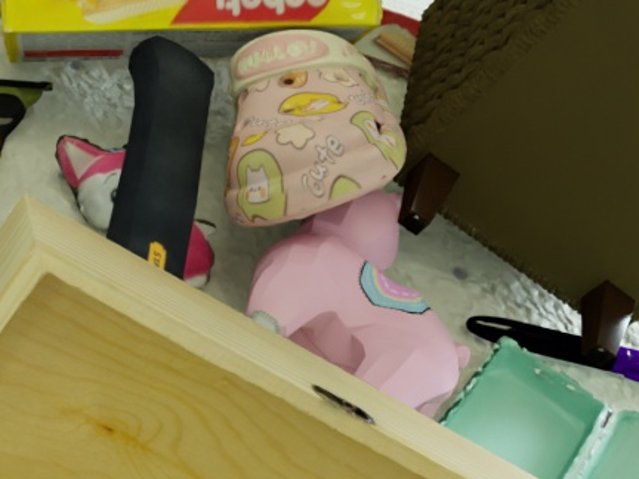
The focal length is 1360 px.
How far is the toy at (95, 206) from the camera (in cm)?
70.3
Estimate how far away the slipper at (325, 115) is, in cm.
71.4
